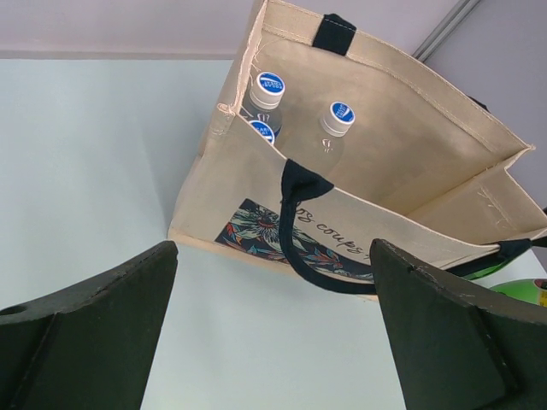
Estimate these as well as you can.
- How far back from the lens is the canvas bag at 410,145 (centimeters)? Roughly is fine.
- Approx. 42 centimeters
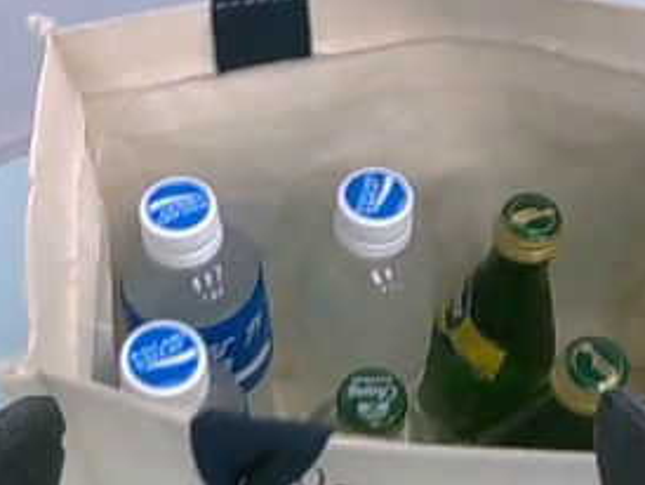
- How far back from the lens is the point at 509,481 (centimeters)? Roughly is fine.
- Approx. 26 centimeters
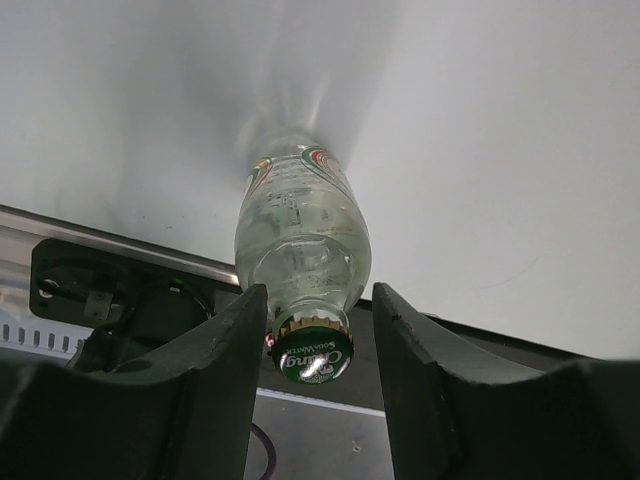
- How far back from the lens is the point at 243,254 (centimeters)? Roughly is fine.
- Approx. 17 centimeters
